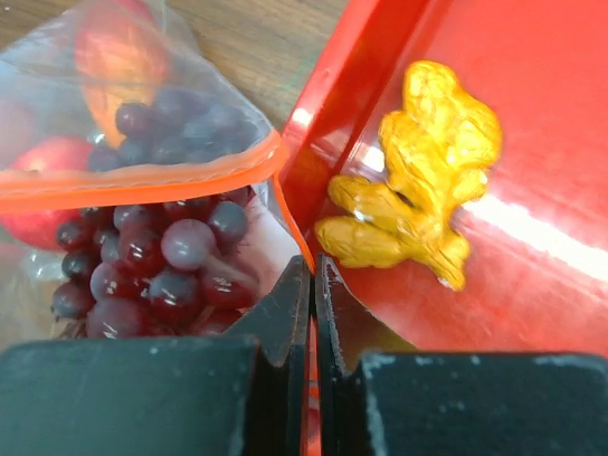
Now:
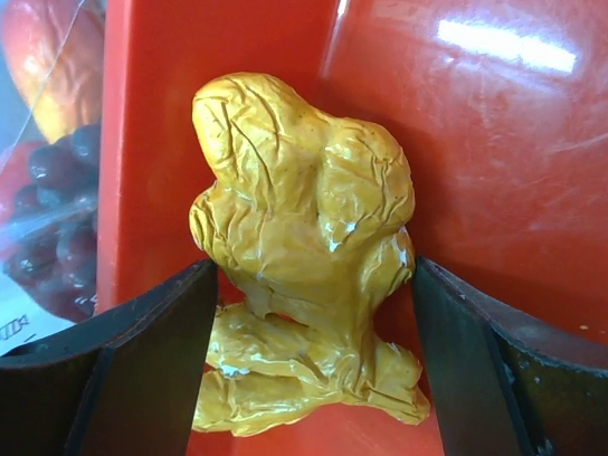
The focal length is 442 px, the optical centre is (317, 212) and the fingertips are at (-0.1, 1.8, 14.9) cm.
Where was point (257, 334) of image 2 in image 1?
[386, 199]
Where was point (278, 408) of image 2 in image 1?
[381, 247]
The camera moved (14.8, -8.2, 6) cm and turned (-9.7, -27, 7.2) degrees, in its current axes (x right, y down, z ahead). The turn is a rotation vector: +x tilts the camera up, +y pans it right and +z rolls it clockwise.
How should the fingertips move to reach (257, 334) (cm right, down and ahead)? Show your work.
Match in image 1: (386, 199)
Lens distortion: small
Corrected for the turn = (386, 199) rotated by (9.7, 27, -7.2) degrees = (633, 84)
Parallax in x = 633 - 257 = 376 px
Pixels from centre = 633 - 317 = 316 px
Depth = (focal length × move right - pixels from centre × move ahead) / parallax = (442 × 14.8 - 316 × 6) / 376 = (6541.6 - 1896) / 376 = 4645.6 / 376 = 12.4 cm
Right of the camera = (x - centre x) × depth / focal length = (257 - 317) × 12.4 / 442 = -1.7 cm
Down from the camera = (y - centre y) × depth / focal length = (334 - 212) × 12.4 / 442 = 3.4 cm
Offset = (right, down, depth) - fingertips = (-1.7, 3.4, 12.4) - (-0.1, 1.8, 14.9) = (-1.6, 1.6, -2.5) cm
Between the fingers? maybe
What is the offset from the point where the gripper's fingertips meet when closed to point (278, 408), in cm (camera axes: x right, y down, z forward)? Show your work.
Match in image 1: (381, 247)
Lens distortion: small
Corrected for the turn = (381, 247) rotated by (9.7, 27, -7.2) degrees = (630, 145)
Parallax in x = 630 - 278 = 352 px
Pixels from centre = 630 - 317 = 313 px
Depth = (focal length × move right - pixels from centre × move ahead) / parallax = (442 × 14.8 - 313 × 6) / 352 = (6541.6 - 1878) / 352 = 4663.6 / 352 = 13.2 cm
Right of the camera = (x - centre x) × depth / focal length = (278 - 317) × 13.2 / 442 = -1.2 cm
Down from the camera = (y - centre y) × depth / focal length = (408 - 212) × 13.2 / 442 = 5.9 cm
Offset = (right, down, depth) - fingertips = (-1.2, 5.9, 13.2) - (-0.1, 1.8, 14.9) = (-1.1, 4.1, -1.7) cm
Between the fingers? maybe
